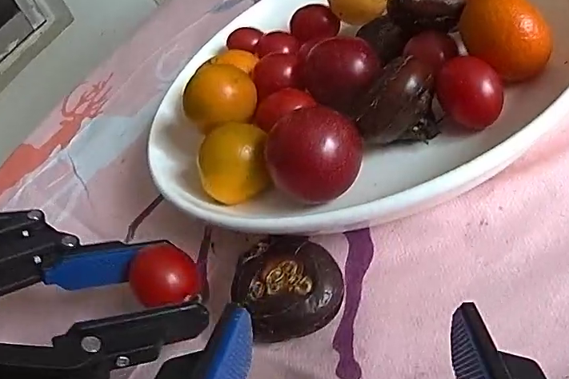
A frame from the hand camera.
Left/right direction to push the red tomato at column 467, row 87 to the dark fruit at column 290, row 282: left.
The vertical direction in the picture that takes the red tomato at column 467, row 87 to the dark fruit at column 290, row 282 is down.
